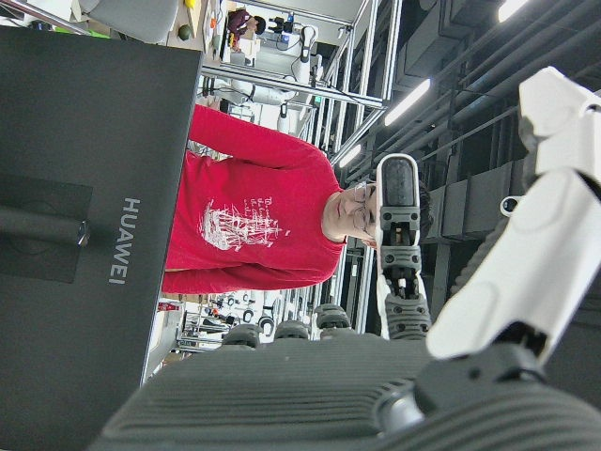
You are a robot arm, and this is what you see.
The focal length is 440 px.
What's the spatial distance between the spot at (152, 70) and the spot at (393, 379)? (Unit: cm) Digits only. 56.3
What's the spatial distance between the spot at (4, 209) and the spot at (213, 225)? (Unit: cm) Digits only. 79.4
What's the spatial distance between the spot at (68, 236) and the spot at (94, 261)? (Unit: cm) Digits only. 5.9
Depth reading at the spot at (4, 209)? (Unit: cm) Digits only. 47.9
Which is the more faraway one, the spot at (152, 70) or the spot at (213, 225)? spot at (213, 225)
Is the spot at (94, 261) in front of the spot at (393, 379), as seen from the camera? No.
